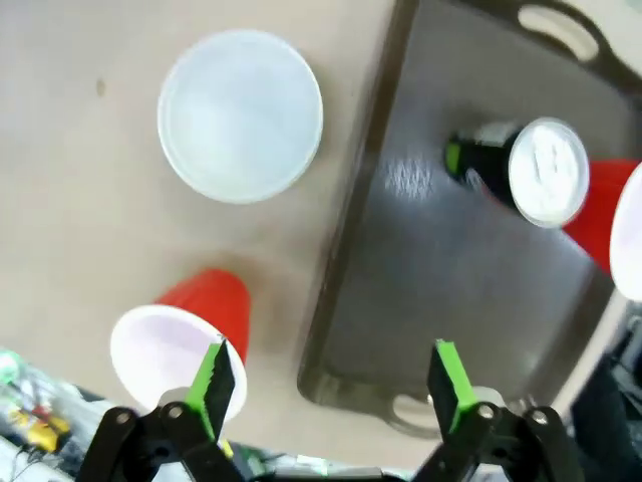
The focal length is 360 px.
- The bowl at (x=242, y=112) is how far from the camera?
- Close to 25.9 cm.
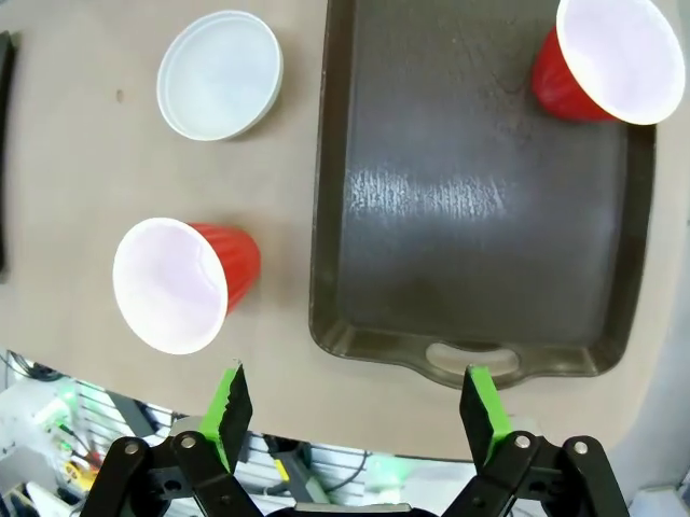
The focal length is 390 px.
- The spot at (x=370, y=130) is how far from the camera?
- Close to 30.9 cm.
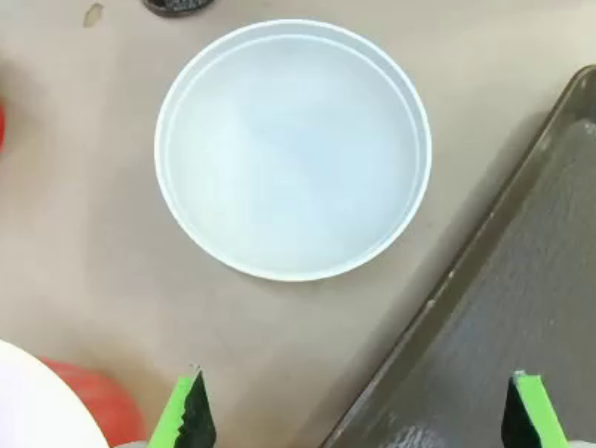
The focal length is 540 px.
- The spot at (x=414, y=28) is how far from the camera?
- Close to 27.9 cm.
